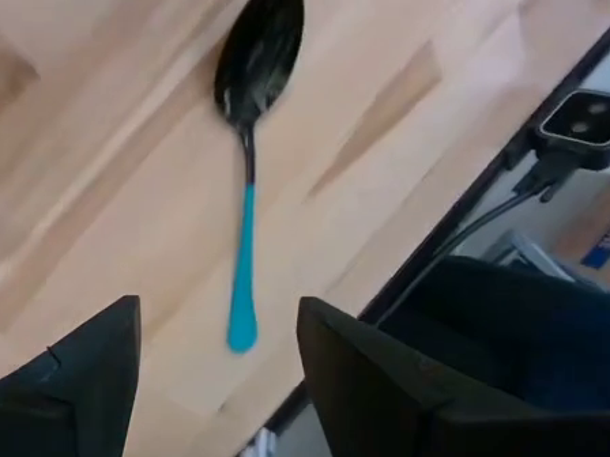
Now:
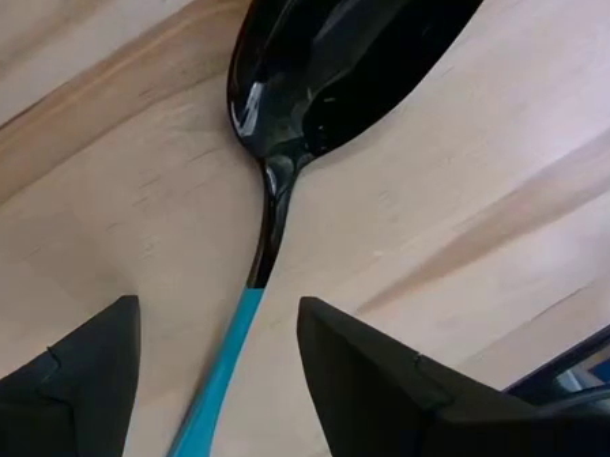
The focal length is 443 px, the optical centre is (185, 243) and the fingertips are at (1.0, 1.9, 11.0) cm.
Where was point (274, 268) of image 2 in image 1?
[256, 175]
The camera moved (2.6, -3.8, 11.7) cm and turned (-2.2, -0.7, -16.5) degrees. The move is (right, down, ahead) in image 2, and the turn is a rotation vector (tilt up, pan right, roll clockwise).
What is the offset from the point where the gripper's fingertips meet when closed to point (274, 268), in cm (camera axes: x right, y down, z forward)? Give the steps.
Same point in image 1: (256, 175)
Lens distortion: small
Corrected for the turn = (256, 175) rotated by (2.2, 0.7, 16.5) degrees = (281, 182)
Parallax in y = 182 - 268 = -86 px
Pixels from centre = 182 - 243 = -61 px
Depth = (focal length * move down - pixels from centre * move ahead) / parallax = (443 * (-3.8) - (-61) * 11.7) / (-86) = (-1683.4 - (-713.7)) / (-86) = -969.7 / (-86) = 11.3 cm
Right of the camera = (x - centre x) * depth / focal length = (274 - 185) * 11.3 / 443 = 2.3 cm
Down from the camera = (y - centre y) * depth / focal length = (268 - 243) * 11.3 / 443 = 0.6 cm
From the fingertips = (right, down, depth) - fingertips = (2.3, 0.6, 11.3) - (1.0, 1.9, 11.0) = (1.3, -1.3, 0.3) cm
Would closing now pinch that exact spot? maybe
